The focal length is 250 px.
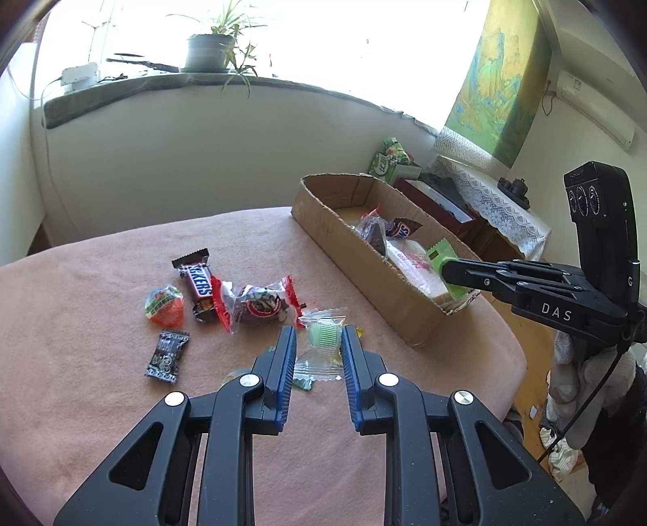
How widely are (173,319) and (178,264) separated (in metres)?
0.067

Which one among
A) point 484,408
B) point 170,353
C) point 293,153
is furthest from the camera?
point 293,153

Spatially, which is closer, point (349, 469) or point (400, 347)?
point (349, 469)

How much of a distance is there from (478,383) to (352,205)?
0.345 meters

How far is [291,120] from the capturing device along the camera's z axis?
0.649 meters

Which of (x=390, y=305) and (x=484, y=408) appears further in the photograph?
(x=390, y=305)

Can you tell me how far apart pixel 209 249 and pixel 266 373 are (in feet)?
0.749

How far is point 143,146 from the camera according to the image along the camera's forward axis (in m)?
0.461

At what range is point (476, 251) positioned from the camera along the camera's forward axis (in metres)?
1.316

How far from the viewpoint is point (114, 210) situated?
51.1 cm

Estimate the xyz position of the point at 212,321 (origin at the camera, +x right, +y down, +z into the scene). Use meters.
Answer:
(-0.097, 0.048, 0.212)

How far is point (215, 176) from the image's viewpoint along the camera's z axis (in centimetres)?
64.8

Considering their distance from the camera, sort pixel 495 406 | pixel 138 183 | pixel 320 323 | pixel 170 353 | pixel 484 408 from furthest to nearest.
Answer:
1. pixel 138 183
2. pixel 495 406
3. pixel 170 353
4. pixel 320 323
5. pixel 484 408

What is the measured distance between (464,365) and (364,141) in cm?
84.4

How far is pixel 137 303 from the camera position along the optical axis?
19.5 centimetres

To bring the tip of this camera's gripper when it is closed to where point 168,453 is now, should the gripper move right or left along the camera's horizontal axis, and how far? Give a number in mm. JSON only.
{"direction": "left", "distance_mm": 38}

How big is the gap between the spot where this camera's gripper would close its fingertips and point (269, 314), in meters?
0.088

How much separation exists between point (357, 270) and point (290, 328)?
0.171 metres

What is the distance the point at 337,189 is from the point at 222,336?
0.937ft

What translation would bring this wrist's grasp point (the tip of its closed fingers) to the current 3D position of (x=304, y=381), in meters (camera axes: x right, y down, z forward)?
(-0.011, 0.058, 0.060)

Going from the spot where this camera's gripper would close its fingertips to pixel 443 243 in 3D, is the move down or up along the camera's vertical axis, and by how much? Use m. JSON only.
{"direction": "up", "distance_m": 0.055}

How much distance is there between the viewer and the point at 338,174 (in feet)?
1.207

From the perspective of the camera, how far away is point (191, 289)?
0.213 m

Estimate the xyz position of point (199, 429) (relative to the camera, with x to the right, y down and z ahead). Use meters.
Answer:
(-0.038, 0.052, 0.062)

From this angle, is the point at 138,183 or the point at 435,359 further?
the point at 138,183

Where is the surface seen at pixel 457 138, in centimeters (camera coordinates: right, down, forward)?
(73.0, -68.2, 102.9)

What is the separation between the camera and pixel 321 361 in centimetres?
11.3
